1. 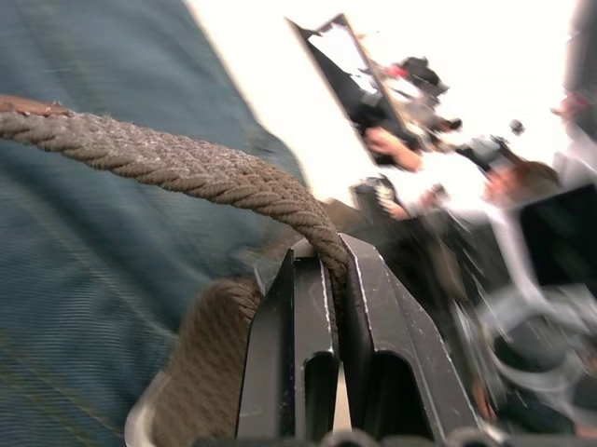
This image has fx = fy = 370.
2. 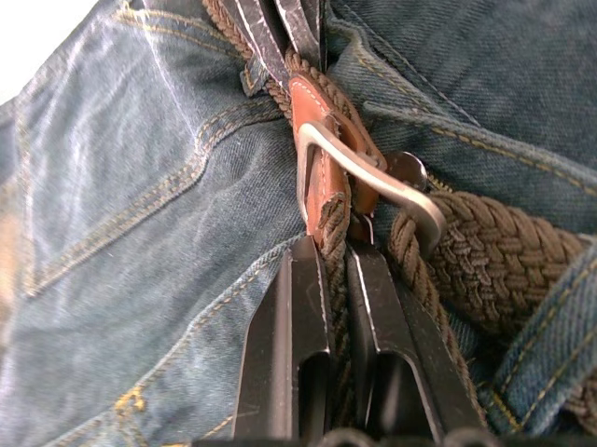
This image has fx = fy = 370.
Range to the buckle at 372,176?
It's roughly 0.077 metres from the lens.
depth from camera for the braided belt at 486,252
The depth is 0.076 metres.
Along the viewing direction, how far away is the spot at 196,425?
About 0.128 metres.
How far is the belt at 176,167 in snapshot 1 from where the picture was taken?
0.065 metres from the camera.
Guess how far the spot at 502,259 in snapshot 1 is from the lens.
That's 0.136 metres.
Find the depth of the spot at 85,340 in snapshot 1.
I'd estimate 0.115 metres.
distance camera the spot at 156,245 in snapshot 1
That's 0.159 metres.
